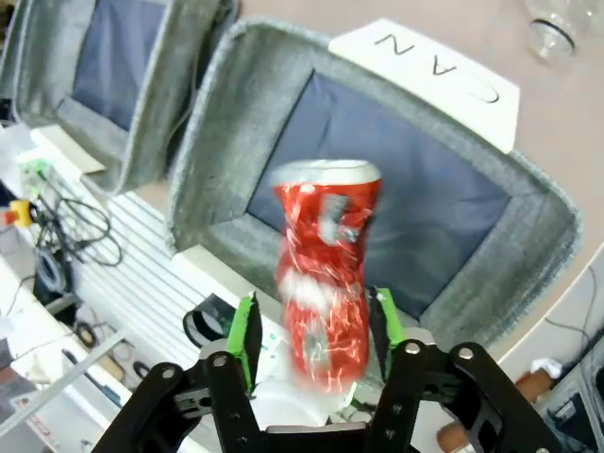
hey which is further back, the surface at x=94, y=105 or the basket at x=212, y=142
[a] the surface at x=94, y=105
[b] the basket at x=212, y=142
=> [a]
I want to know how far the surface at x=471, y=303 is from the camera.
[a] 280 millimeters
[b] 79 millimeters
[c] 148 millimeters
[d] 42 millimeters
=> [a]
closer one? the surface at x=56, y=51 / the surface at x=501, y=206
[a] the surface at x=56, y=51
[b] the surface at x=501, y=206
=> [b]
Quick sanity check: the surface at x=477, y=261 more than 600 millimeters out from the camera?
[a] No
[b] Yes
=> [a]
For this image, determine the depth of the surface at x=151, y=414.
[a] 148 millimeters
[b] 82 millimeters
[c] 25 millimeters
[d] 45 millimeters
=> [b]
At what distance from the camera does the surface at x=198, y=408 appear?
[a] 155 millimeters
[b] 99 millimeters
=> [b]
